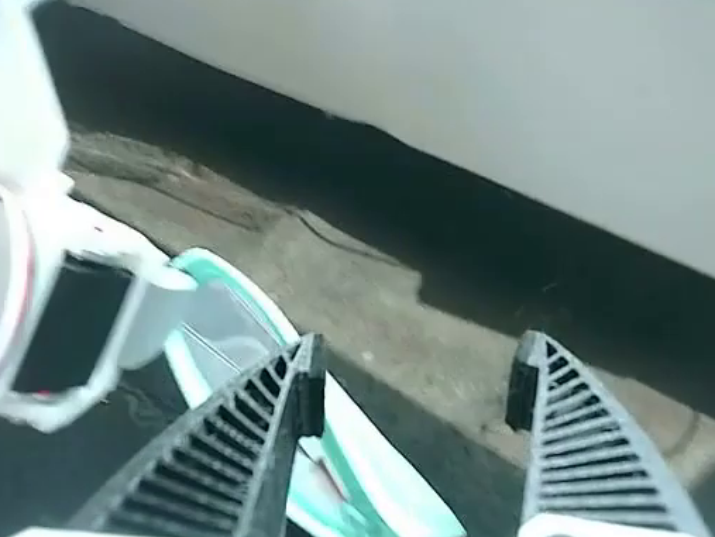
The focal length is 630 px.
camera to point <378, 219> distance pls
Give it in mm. 520 mm.
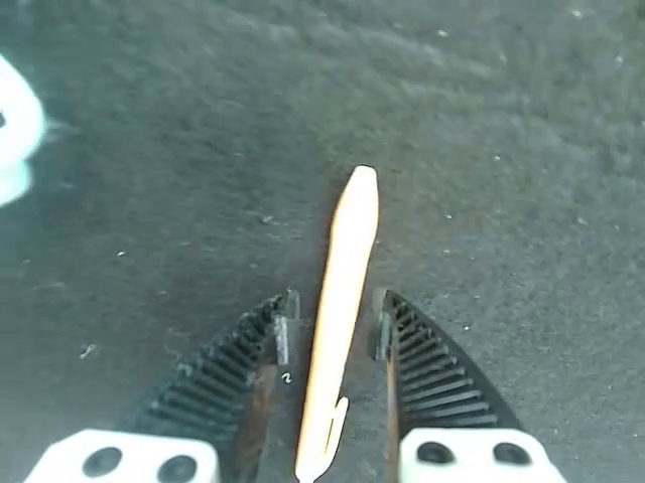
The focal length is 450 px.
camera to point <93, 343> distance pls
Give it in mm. 164 mm.
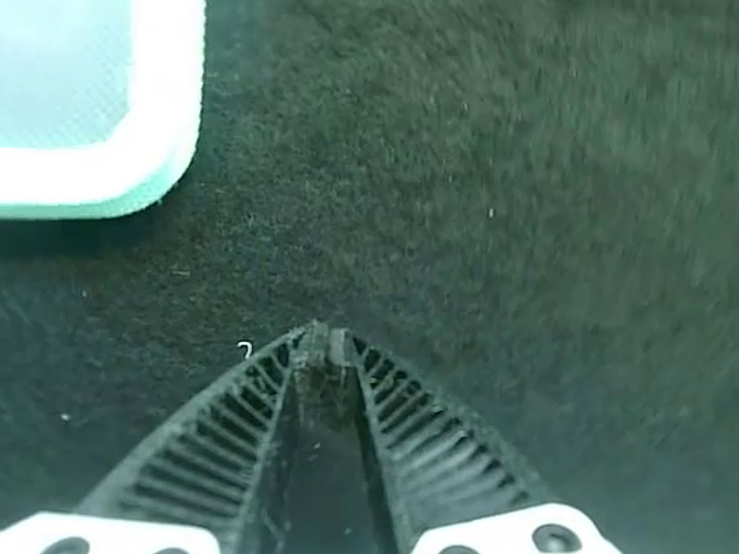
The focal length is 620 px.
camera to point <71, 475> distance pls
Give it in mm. 141 mm.
